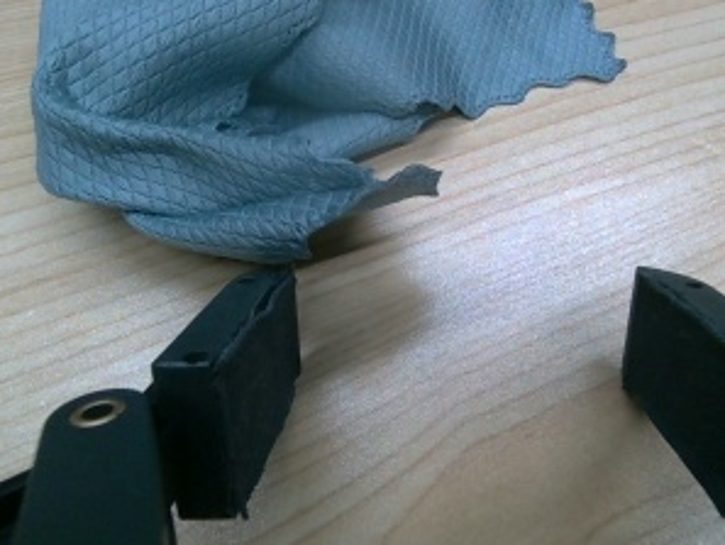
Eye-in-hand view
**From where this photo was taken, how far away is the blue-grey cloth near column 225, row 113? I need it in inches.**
The z-distance from the camera to the blue-grey cloth near column 225, row 113 is 5.0 inches.

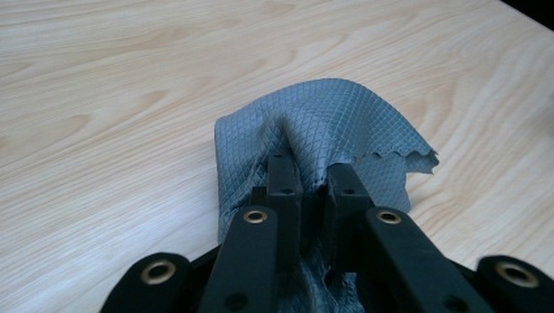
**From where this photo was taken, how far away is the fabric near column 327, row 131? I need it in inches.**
The z-distance from the camera to the fabric near column 327, row 131 is 3.8 inches.

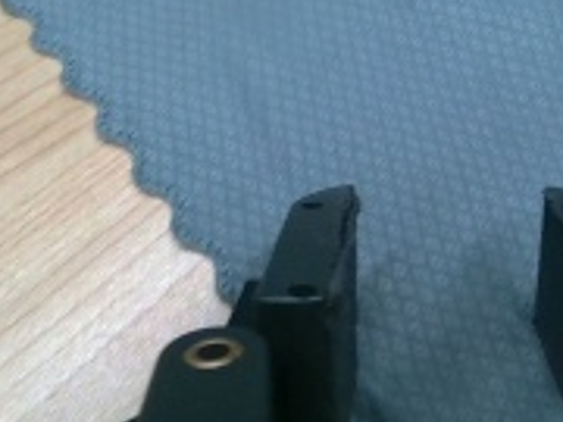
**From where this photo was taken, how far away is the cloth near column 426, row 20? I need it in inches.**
The z-distance from the camera to the cloth near column 426, row 20 is 5.3 inches.

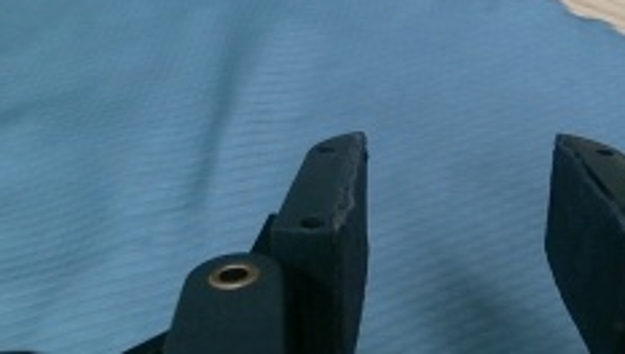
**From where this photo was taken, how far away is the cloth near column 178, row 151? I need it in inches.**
The z-distance from the camera to the cloth near column 178, row 151 is 6.7 inches.

